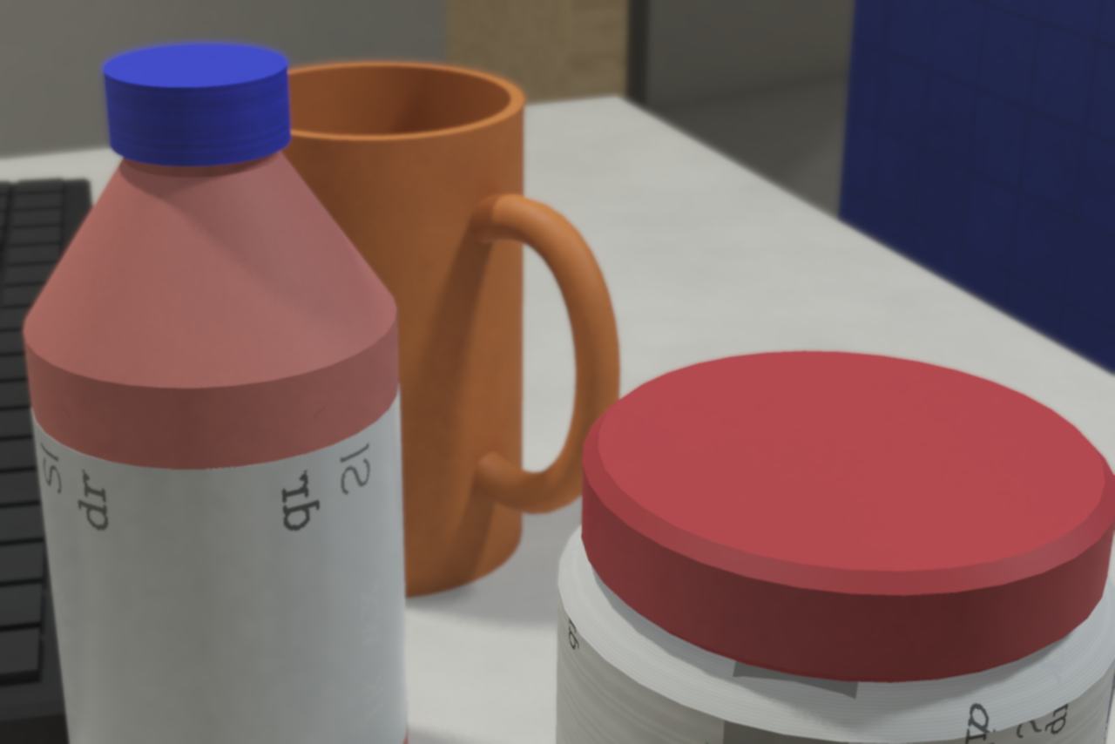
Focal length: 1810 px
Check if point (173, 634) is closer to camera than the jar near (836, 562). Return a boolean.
false
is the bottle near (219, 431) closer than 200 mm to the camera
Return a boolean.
false
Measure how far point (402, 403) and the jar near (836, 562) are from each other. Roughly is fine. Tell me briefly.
Just about 209 mm.
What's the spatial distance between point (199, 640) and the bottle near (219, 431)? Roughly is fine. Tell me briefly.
Straight line: 39 mm.
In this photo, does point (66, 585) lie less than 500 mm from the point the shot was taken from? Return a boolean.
true
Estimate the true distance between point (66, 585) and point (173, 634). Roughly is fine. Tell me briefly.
Approximately 24 mm.
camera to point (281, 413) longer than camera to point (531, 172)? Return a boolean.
false
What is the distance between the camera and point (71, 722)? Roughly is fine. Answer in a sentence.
I'd say 332 mm.
